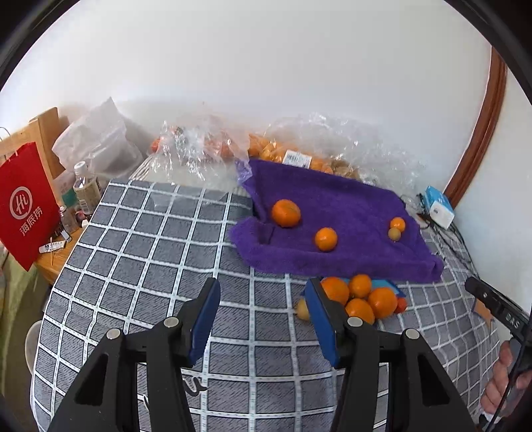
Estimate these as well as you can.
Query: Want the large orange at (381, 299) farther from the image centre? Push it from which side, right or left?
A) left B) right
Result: A
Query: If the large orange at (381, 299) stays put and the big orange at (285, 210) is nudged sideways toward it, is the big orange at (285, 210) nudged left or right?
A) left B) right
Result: B
